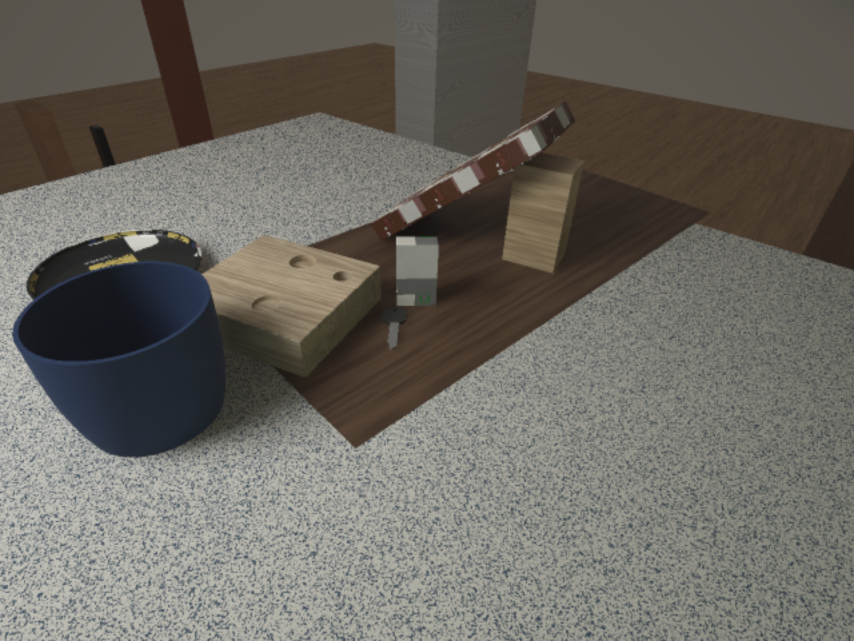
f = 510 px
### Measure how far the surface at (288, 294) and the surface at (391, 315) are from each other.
8.4 cm

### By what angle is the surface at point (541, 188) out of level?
90°

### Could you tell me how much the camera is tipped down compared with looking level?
37°

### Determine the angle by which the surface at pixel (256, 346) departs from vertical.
0°

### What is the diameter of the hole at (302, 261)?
2.2 cm

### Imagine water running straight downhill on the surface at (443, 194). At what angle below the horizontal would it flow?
90°

